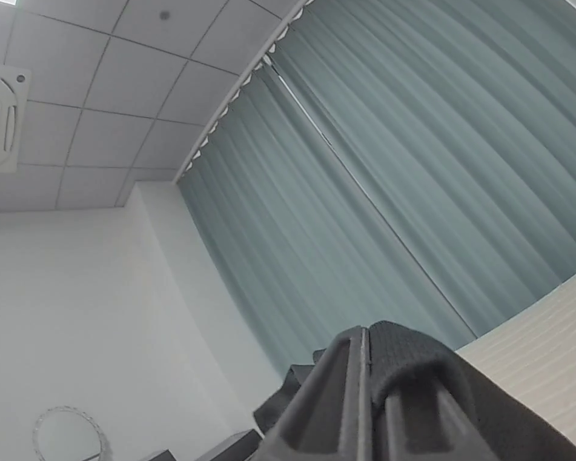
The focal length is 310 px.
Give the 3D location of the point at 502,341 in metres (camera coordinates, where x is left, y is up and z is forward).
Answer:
(-0.842, -0.498, 1.084)

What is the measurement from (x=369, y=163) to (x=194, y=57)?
1.504 meters

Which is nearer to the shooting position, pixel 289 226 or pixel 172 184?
pixel 289 226

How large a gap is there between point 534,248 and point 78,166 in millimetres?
3305

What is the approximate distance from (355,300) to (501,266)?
976 millimetres

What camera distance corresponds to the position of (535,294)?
1369mm

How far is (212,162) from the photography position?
290.3 cm

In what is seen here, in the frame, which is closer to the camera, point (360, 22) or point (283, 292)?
point (360, 22)

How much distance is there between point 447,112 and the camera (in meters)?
1.534

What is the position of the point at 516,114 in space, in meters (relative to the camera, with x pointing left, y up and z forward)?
(-1.196, 0.585, 1.293)

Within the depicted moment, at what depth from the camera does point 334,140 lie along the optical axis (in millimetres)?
2036

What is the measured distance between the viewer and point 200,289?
2.795m

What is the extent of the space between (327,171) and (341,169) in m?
0.109

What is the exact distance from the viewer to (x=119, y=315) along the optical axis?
2.602 m

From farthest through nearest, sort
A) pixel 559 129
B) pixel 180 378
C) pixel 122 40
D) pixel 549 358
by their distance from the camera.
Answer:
pixel 180 378 → pixel 122 40 → pixel 559 129 → pixel 549 358

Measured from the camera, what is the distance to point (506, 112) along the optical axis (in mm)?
1326

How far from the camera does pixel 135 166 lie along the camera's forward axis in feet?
9.266

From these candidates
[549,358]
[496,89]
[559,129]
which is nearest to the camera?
[549,358]

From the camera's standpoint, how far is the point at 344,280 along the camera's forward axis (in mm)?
2137

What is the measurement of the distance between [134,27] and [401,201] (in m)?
2.006

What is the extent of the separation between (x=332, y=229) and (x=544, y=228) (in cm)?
132.1

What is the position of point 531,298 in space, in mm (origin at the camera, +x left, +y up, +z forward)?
(-1284, -433, 1388)
